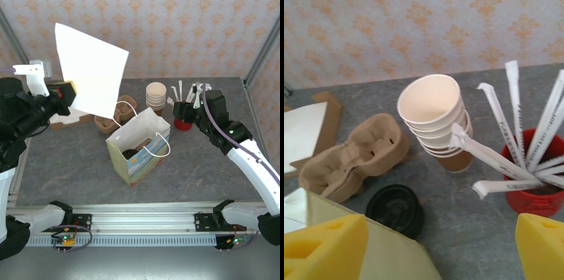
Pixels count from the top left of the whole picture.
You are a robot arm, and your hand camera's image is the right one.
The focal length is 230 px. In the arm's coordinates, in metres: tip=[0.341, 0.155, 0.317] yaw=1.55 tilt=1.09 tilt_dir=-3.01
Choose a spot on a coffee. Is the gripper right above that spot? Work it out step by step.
Coffee: at (396, 210)
Spot straight below the gripper: (500, 277)
Offset right in the picture ≈ -0.154 m
Offset up in the picture ≈ 0.097 m
Picture right, in the arm's axes = (cos(yaw), sin(yaw)) = (cos(1.55), sin(1.55)) = (0.021, 1.000)
Picture up, in the arm's axes = (-sin(yaw), cos(yaw)) = (-1.000, 0.021)
Move = offset right × picture right + offset up × picture up = -0.154 × (0.021, 1.000) + 0.097 × (-1.000, 0.021) = (-0.100, -0.152) m
Target = tip + move = (0.341, 0.155) + (-0.100, -0.152) = (0.241, 0.003) m
Distance to move = √((-0.100)² + (-0.152)²) = 0.182 m
Lined up (within 0.02 m)? 0.182 ≥ 0.02, so no
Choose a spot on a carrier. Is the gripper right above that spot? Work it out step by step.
Carrier: at (354, 157)
Spot straight below the gripper: (500, 277)
Offset right in the picture ≈ -0.230 m
Offset up in the picture ≈ 0.187 m
Picture right, in the arm's axes = (cos(yaw), sin(yaw)) = (cos(1.55), sin(1.55)) = (0.021, 1.000)
Picture up, in the arm's axes = (-sin(yaw), cos(yaw)) = (-1.000, 0.021)
Move = offset right × picture right + offset up × picture up = -0.230 × (0.021, 1.000) + 0.187 × (-1.000, 0.021) = (-0.192, -0.226) m
Target = tip + move = (0.341, 0.155) + (-0.192, -0.226) = (0.149, -0.071) m
Distance to move = √((-0.192)² + (-0.226)²) = 0.297 m
Lined up (within 0.02 m)? 0.297 ≥ 0.02, so no
